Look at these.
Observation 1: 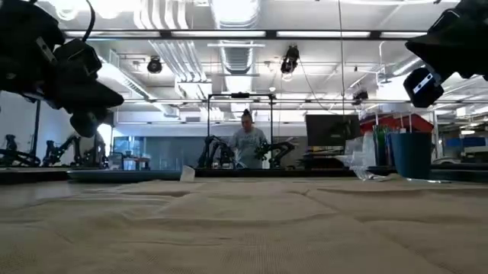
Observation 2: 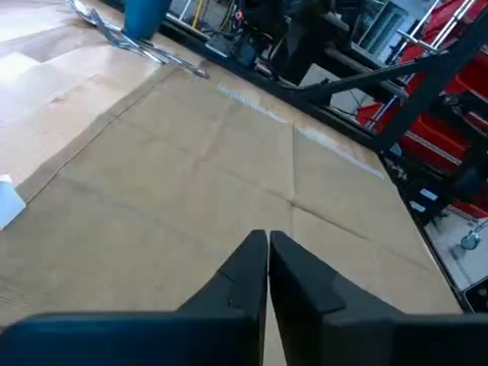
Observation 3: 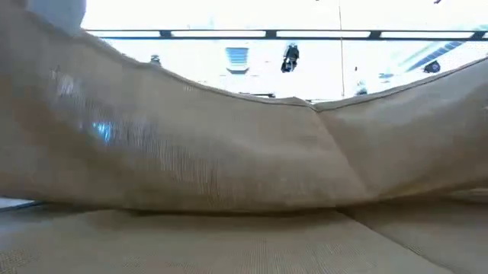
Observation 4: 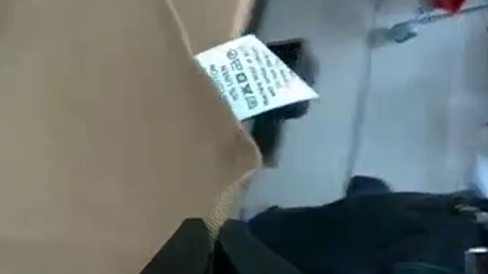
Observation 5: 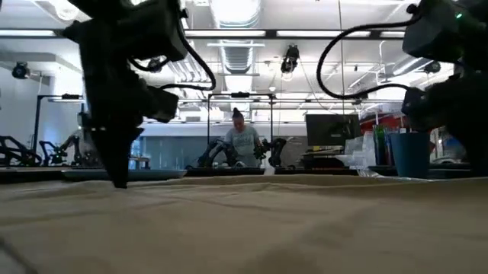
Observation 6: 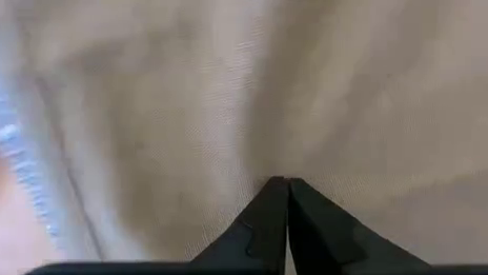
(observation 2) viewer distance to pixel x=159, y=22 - 60.4 centimeters
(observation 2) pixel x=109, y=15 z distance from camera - 59.0 centimeters
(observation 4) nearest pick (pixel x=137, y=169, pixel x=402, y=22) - pixel x=137, y=169
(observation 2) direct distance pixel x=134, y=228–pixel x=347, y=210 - 28.7 centimeters
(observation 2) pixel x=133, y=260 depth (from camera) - 21.2 centimeters
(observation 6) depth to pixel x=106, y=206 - 11.1 centimeters
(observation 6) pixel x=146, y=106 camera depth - 10.6 centimeters
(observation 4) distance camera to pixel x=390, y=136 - 300.9 centimeters
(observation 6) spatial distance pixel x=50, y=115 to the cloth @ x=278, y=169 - 7.2 centimeters
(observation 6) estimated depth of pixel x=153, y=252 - 11.4 centimeters
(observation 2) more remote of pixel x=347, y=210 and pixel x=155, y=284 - pixel x=347, y=210
